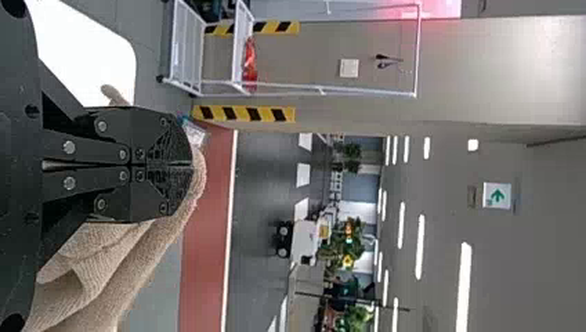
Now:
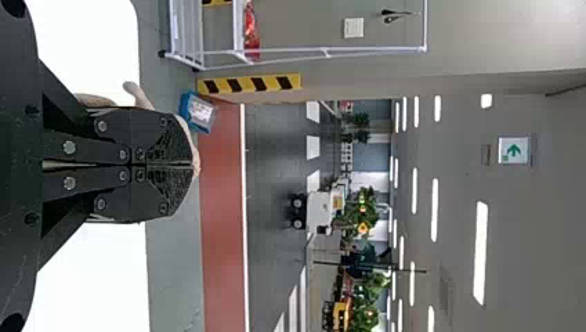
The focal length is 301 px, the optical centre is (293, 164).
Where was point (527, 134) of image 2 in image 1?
[510, 181]
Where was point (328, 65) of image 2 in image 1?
[322, 102]
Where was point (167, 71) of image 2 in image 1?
[164, 95]
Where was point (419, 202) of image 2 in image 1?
[405, 237]
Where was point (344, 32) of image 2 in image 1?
[340, 71]
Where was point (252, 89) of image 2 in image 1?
[246, 118]
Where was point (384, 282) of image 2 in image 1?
[367, 318]
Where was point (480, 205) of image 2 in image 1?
[464, 245]
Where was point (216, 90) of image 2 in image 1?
[211, 116]
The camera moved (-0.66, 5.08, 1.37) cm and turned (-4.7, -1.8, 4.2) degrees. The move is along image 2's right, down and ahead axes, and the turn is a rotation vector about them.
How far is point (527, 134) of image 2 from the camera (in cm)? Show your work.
In image 1: (510, 181)
Lens distortion: small
Corrected for the turn = (510, 181) rotated by (4.7, 1.8, -4.2) degrees = (525, 140)
Disparity in y = 140 − 134 = 6 px, too small to triangulate
Depth ≈ 270.3 cm
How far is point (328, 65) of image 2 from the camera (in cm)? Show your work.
In image 1: (322, 102)
Lens distortion: small
Corrected for the turn = (322, 102) rotated by (4.7, 1.8, -4.2) degrees = (327, 73)
Disparity in y = 73 − 65 = 8 px, too small to triangulate
Depth ≈ 201.0 cm
